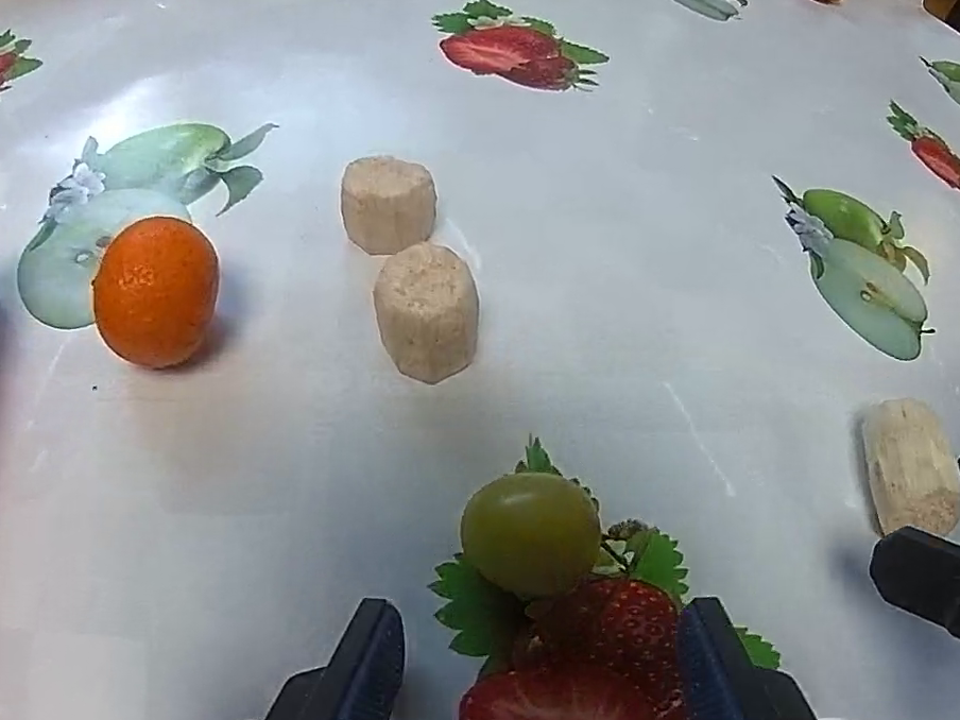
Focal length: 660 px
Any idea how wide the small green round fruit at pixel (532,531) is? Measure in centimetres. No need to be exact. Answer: 3 cm
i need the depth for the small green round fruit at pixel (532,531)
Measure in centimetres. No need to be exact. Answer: 13 cm
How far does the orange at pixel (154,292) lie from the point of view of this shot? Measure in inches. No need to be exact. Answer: 5 in
